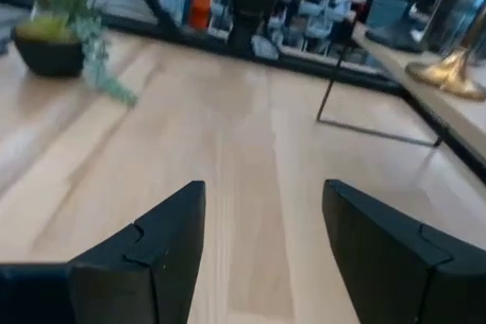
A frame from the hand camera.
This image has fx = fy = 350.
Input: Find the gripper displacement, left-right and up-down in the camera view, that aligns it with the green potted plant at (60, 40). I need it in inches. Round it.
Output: left by 9 inches and up by 1 inch
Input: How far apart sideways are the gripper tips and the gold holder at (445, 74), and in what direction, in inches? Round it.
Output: right by 6 inches
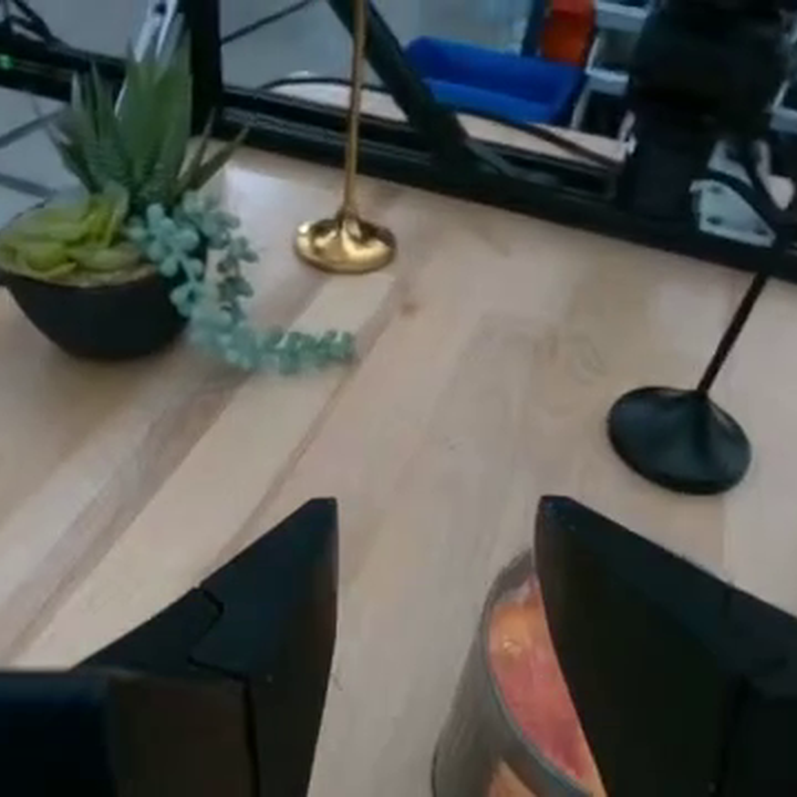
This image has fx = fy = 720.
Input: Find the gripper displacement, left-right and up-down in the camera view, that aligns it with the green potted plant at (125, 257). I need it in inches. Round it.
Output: left by 5 inches and up by 0 inches
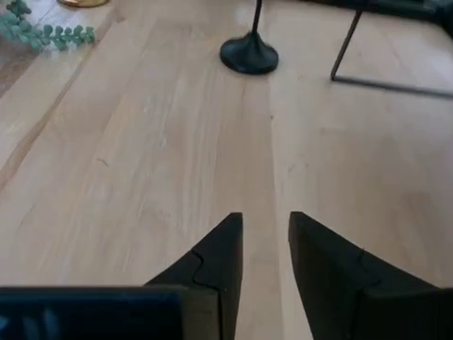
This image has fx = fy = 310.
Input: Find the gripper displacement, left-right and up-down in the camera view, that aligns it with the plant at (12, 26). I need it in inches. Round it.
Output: left by 9 inches and up by 3 inches
